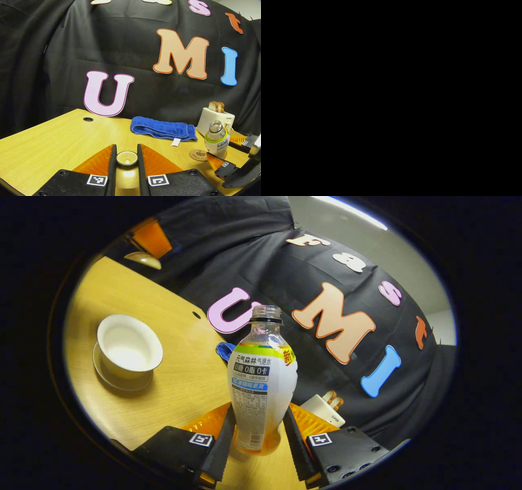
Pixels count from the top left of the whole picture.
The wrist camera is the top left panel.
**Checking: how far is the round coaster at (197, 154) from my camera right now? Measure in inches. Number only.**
13.4

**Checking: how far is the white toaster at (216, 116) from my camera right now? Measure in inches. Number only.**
17.4

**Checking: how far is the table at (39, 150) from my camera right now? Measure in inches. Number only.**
9.1

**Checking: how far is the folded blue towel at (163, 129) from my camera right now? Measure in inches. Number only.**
21.0

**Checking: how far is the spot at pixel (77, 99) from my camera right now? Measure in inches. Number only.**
29.2

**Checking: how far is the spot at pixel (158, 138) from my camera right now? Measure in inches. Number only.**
19.0

